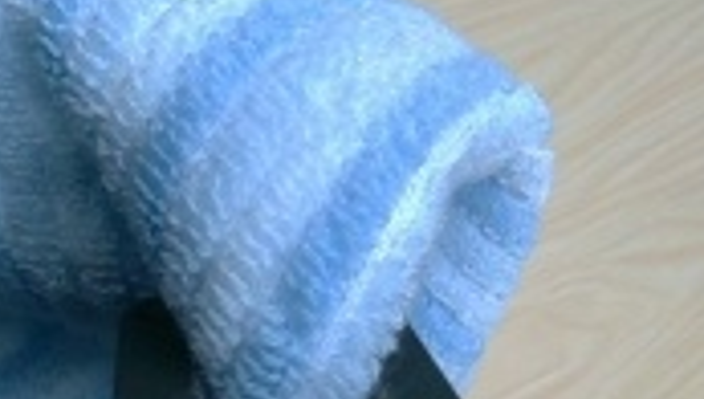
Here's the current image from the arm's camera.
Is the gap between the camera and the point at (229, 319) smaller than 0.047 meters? no
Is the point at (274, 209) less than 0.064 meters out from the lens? no
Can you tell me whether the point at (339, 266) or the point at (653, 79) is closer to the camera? the point at (339, 266)
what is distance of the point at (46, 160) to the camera 0.103 meters
